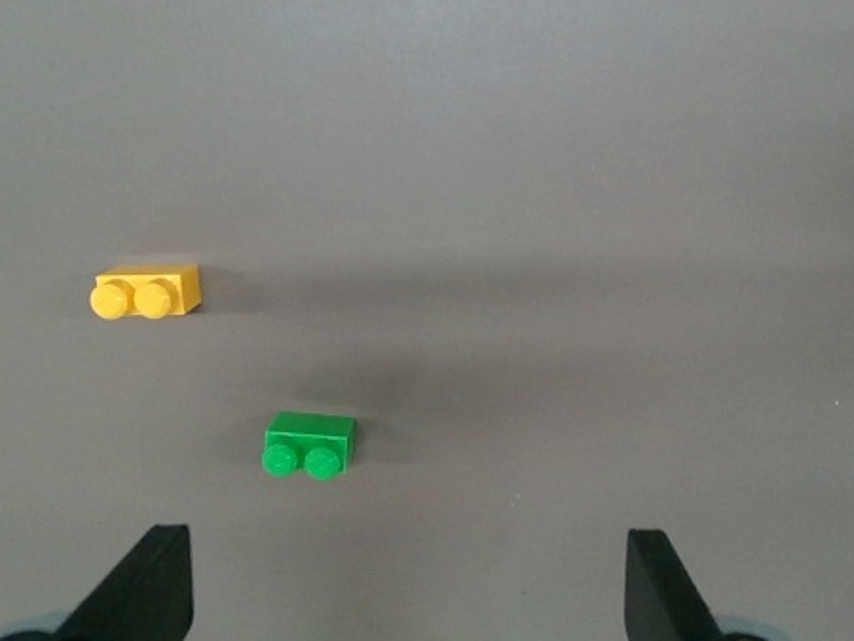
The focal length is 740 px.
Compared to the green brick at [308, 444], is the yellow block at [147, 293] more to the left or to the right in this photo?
left

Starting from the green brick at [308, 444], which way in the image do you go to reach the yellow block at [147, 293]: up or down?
up

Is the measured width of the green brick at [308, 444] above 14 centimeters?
no

